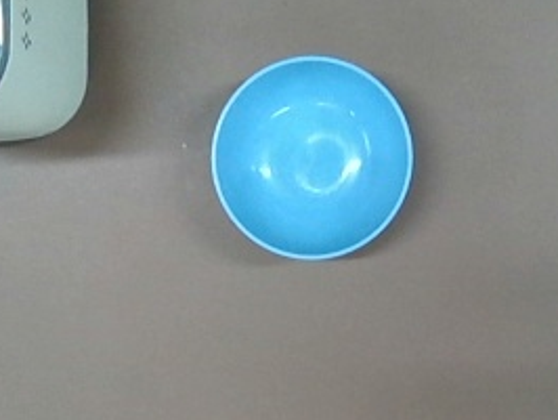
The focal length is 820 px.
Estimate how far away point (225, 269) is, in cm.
61.1
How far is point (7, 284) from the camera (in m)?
0.616
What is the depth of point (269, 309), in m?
0.613
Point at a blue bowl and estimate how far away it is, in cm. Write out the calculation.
Location: (313, 143)
Opposite edges: (312, 57), (312, 259)
Size in pixels = 259 - 57 = 202 px
Actual size ≈ 13.7 cm
Depth = focal length · actual size / size in pixels = 820 · 13.7 / 202 = 55.6 cm
